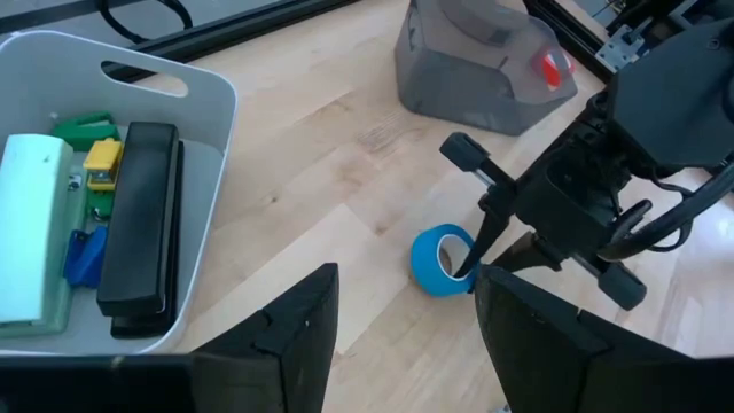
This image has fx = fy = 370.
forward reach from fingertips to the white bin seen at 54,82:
0.176m.
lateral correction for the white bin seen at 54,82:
Left.
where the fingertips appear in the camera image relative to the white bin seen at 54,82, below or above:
Below.
